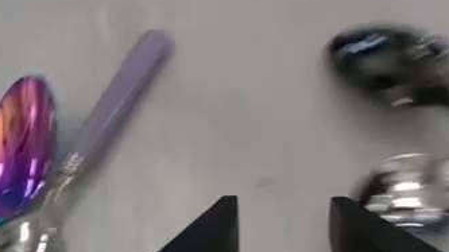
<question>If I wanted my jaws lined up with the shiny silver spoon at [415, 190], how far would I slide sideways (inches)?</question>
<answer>2.0 right</answer>
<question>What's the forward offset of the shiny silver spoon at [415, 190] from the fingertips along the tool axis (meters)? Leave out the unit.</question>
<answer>0.045</answer>
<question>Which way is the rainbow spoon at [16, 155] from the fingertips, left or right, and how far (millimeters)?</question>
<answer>114 left</answer>
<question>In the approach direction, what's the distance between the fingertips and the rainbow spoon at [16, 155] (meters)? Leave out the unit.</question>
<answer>0.086</answer>
